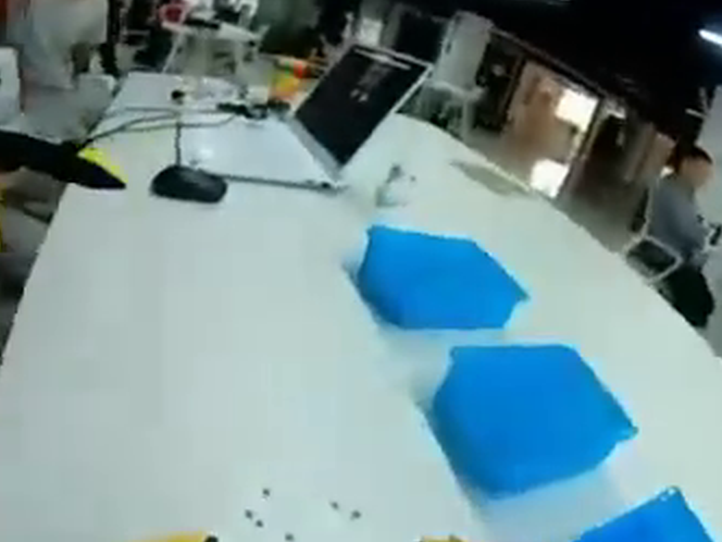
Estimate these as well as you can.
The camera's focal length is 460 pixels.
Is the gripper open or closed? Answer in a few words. Can't tell; barely in view.
Which of these is closer to the viewer: the laptop near <357, 105> or the point near <290, 536>? the point near <290, 536>
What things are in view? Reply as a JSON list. ["white table", "laptop", "computer mouse", "blue objects", "small dark bits", "cables", "chairs", "seated person"]
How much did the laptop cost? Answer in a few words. Can't tell from a photo.
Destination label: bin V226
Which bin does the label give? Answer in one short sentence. The label gives bin V226.
